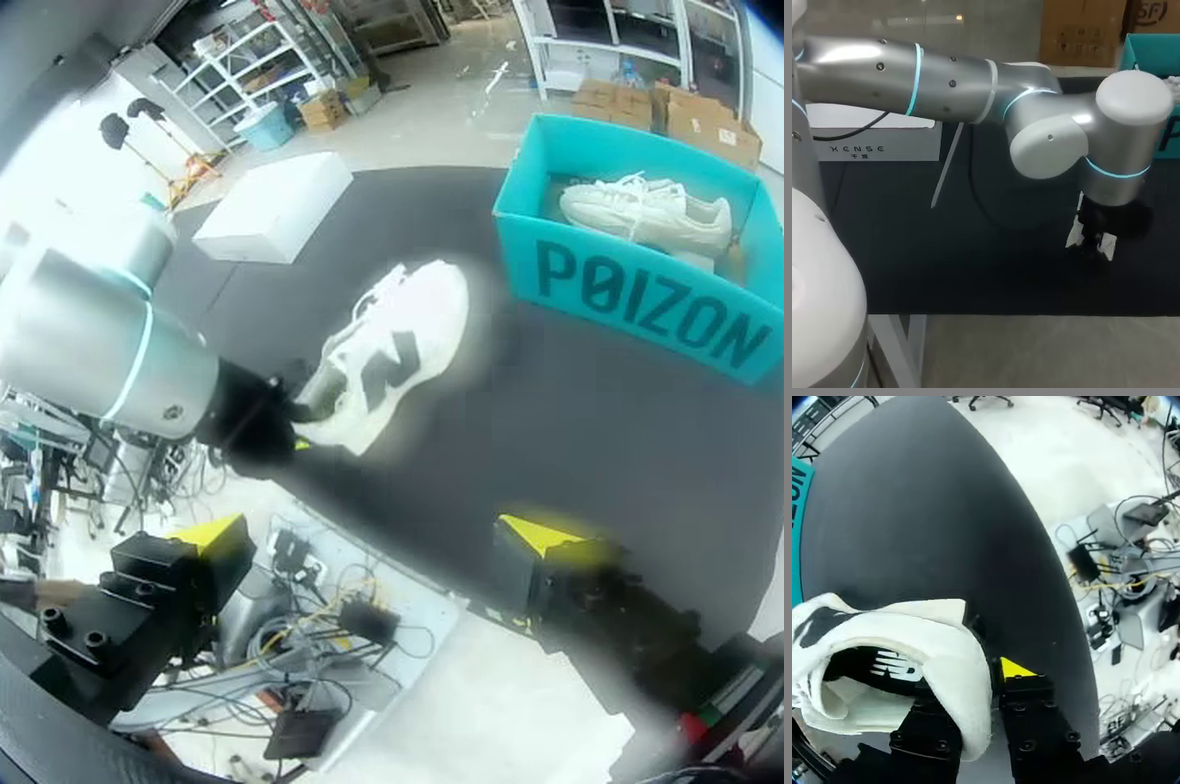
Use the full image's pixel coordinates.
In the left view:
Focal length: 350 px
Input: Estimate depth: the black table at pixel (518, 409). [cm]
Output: 40.9
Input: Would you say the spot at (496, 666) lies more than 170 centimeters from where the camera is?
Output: no
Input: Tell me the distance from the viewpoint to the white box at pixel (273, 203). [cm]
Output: 64.4
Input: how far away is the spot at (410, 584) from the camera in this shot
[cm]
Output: 97.6
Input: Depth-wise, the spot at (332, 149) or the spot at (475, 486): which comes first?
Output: spot at (475, 486)
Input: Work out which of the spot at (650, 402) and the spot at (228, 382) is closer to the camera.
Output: spot at (228, 382)
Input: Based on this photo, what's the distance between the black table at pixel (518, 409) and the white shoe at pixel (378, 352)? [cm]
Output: 18.8
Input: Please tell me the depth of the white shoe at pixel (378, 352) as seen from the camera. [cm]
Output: 37.6
